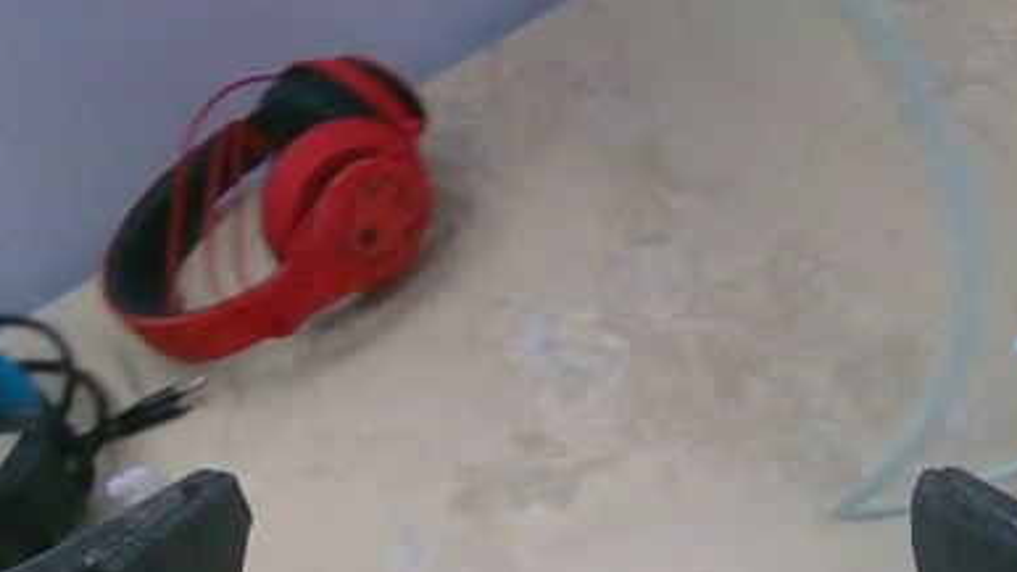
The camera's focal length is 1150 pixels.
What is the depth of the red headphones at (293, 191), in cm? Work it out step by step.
Actual span ≈ 18.6 cm
Edge pixels: (105, 293), (425, 121)
Span in the image = √((425 - 105)² + (293 - 121)²) = 363 px
Depth = focal length × actual span / span in the image = 1150 × 18.6 / 363 = 58.9 cm
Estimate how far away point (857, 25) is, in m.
0.597
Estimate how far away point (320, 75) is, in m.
0.557
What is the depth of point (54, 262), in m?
0.687
